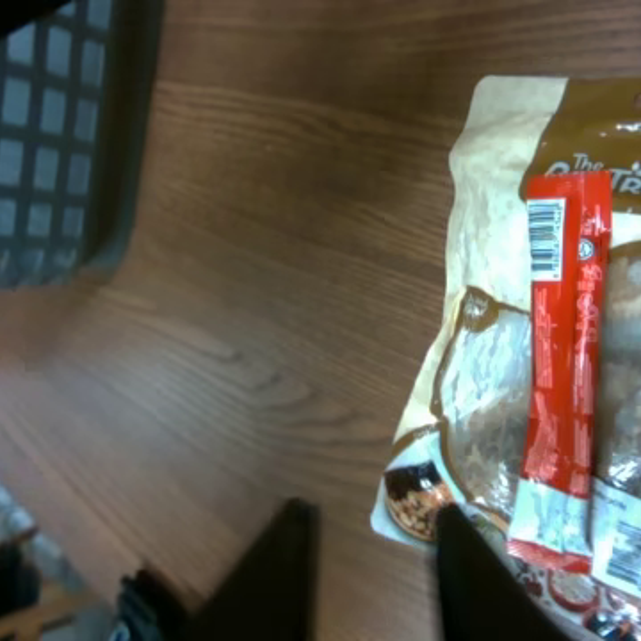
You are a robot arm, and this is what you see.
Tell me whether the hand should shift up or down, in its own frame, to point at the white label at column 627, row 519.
down
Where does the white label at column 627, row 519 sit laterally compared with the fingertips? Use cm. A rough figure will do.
9 centimetres right
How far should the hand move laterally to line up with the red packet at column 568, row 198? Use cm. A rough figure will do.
7 centimetres right
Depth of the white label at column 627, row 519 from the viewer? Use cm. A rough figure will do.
~22 centimetres
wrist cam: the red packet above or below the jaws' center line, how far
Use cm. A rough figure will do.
2 centimetres up
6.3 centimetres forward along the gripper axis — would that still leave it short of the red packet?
yep
